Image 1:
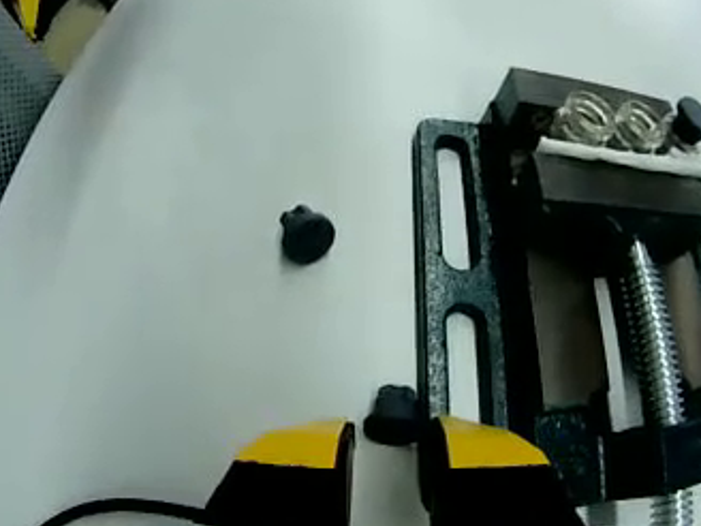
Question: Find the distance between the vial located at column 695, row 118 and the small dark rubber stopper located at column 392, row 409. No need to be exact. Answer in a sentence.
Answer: The distance separating the vial located at column 695, row 118 and the small dark rubber stopper located at column 392, row 409 is roughly 14cm.

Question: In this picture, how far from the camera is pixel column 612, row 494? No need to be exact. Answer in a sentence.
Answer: Pixel column 612, row 494 lies at roughly 10cm from the camera.

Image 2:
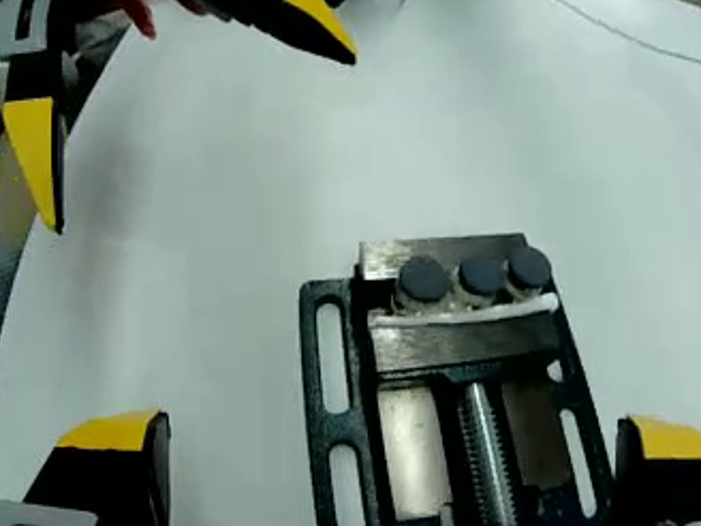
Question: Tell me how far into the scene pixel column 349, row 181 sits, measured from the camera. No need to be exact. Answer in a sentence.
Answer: The z-distance from the camera to pixel column 349, row 181 is 28cm.

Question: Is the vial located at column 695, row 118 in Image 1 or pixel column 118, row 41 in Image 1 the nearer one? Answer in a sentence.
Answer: Of pixel column 118, row 41 in Image 1 and the vial located at column 695, row 118 in Image 1, the one nearer the lens is the vial located at column 695, row 118 in Image 1.

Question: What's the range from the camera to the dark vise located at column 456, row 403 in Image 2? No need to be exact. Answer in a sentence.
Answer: The dark vise located at column 456, row 403 in Image 2 lies at roughly 17cm from the camera.

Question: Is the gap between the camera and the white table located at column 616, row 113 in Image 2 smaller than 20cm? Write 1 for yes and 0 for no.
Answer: 0

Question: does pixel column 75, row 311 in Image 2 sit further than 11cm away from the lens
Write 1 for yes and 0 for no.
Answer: 1

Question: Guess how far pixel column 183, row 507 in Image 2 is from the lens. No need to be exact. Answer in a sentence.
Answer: The camera depth at pixel column 183, row 507 in Image 2 is 17cm.

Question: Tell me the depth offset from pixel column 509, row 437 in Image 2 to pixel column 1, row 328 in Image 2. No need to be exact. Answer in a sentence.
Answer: Measured from the camera, pixel column 1, row 328 in Image 2 sits behind pixel column 509, row 437 in Image 2 by 6cm.

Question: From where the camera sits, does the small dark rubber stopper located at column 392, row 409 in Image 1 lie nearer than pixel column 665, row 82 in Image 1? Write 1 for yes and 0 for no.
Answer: 1

